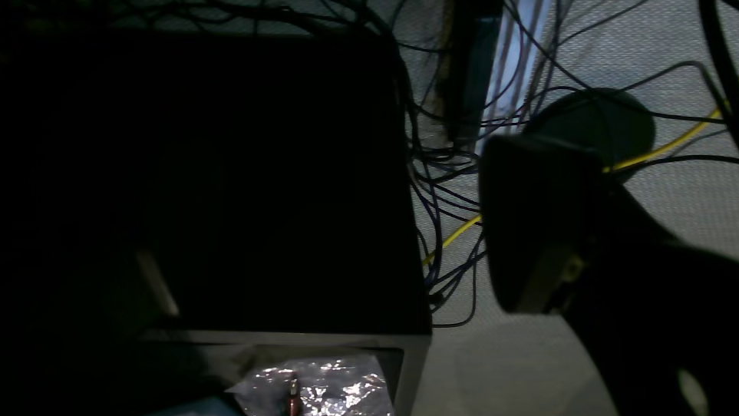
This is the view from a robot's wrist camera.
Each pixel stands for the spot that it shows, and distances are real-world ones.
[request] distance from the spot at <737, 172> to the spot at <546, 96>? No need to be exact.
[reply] About 466 millimeters
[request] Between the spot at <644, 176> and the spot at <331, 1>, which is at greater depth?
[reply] The spot at <644, 176>
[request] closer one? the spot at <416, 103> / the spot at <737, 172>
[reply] The spot at <416, 103>
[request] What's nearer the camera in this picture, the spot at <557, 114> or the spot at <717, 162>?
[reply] The spot at <557, 114>
